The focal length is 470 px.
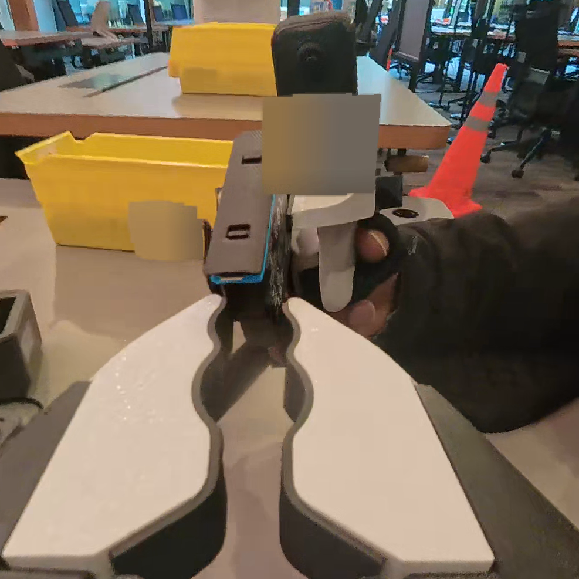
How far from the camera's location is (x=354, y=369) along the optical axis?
0.099 metres

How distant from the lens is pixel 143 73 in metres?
1.171

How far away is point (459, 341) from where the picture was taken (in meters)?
0.348

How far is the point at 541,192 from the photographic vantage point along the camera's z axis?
3.123 meters

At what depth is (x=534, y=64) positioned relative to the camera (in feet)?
10.973

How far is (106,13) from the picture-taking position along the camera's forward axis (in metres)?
4.327

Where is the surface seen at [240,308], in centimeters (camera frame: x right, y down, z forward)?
(-1.4, 0.6, 12.9)

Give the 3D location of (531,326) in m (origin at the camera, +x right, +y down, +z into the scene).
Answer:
(0.170, 0.029, 0.347)

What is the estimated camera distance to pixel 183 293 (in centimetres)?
45.3

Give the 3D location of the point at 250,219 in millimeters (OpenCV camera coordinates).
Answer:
(-11, -17, 125)

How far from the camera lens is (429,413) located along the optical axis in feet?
0.288

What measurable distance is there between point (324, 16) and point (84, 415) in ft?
0.812

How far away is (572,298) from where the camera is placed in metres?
0.340
